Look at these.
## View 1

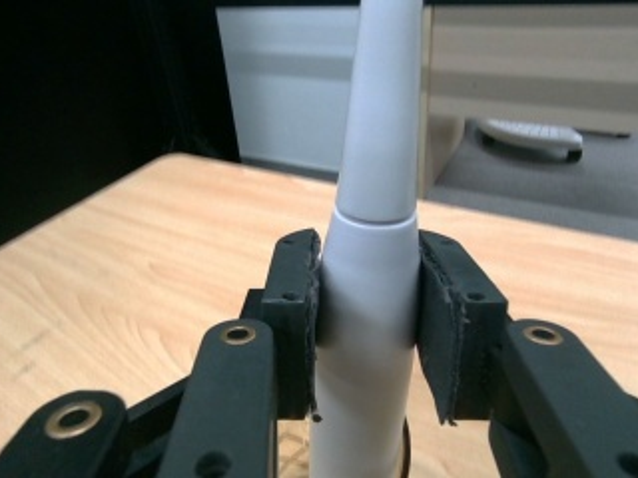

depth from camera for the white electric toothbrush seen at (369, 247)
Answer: About 8.6 cm.
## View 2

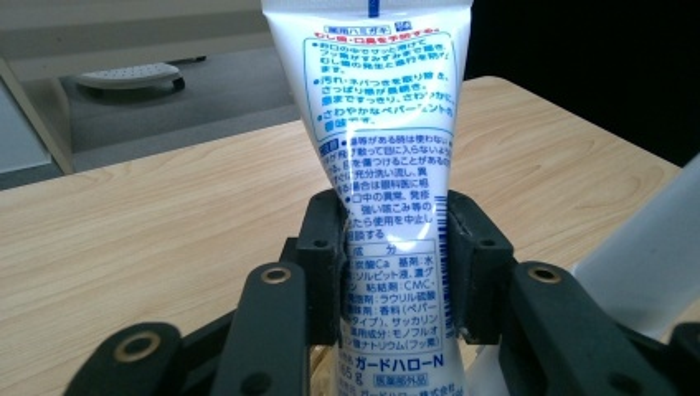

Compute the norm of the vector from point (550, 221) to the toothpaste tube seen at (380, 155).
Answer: Somewhere around 26.2 cm.
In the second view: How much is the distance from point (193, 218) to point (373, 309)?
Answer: Around 22.7 cm.
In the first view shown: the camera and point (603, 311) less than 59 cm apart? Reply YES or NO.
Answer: YES
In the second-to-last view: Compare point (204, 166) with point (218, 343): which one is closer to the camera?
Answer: Looks like point (218, 343).
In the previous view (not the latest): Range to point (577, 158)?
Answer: About 155.4 cm from the camera.
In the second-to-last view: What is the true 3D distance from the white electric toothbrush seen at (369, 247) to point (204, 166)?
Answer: About 47.0 cm, straight-line.
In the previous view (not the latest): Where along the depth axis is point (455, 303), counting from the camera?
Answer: Looks like 7.6 cm.
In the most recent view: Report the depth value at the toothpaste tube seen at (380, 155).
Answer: Depth: 9.1 cm.
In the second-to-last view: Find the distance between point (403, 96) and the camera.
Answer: About 7.8 cm from the camera.
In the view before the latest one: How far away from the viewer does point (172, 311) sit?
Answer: The camera is 32.4 cm from point (172, 311).
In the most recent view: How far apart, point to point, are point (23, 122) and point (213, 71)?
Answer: Somewhere around 85.9 cm.
